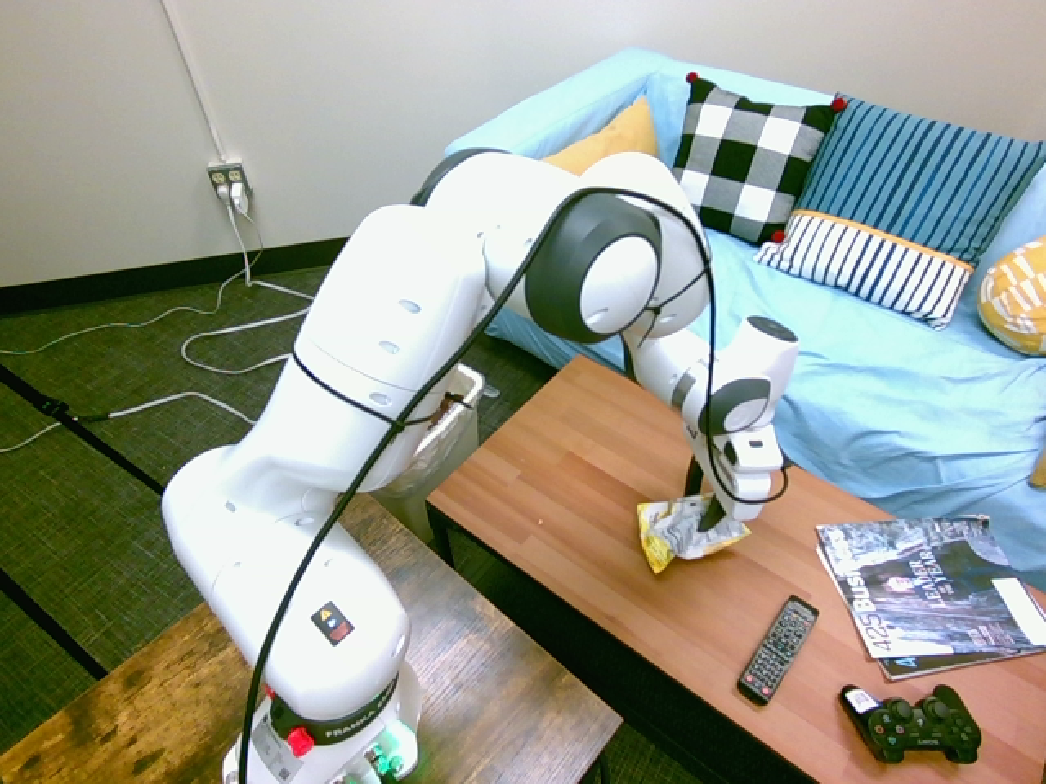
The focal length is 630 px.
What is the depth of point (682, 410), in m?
0.77
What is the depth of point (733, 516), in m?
0.85
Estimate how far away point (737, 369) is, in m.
0.75
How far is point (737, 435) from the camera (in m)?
0.83
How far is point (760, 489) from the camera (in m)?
0.82
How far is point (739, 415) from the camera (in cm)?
75.2
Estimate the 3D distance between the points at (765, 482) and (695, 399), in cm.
17.4
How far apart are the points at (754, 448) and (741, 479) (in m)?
0.04
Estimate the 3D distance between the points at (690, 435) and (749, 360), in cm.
24.7
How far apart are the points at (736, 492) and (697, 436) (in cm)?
14.5
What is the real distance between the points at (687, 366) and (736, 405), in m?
0.07
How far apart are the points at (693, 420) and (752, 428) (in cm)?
11.8
